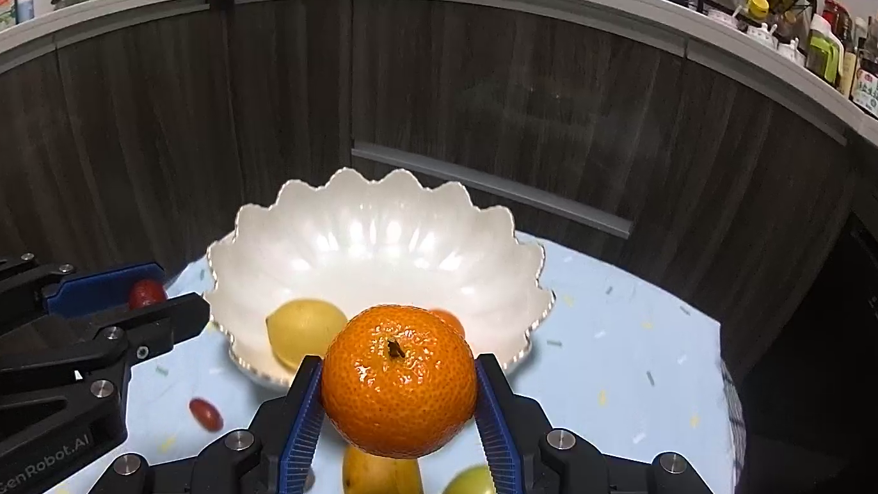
in this photo, which way does the small dark red fruit at pixel [144, 292] have to slide to end up at the large orange at pixel [397, 373]: right or left?
Answer: Right
Is the large orange at pixel [397, 373] too wide to fit between gripper fingers that open to 9 cm?
Answer: No
which way does the large orange at pixel [397, 373] move in the image to get to the small dark red fruit at pixel [144, 292], up or down?
Answer: Up
To reach the white scalloped bowl at pixel [354, 243], which way would the small dark red fruit at pixel [144, 292] need to slide across the image, right or left?
Answer: Right
In the displayed image, does the large orange at pixel [397, 373] lie down or up relative to the white scalloped bowl at pixel [354, 243]?
Answer: Down
Seen from the camera, does the large orange at pixel [397, 373] appear closer or farther than the white scalloped bowl at pixel [354, 243]?
Answer: Closer
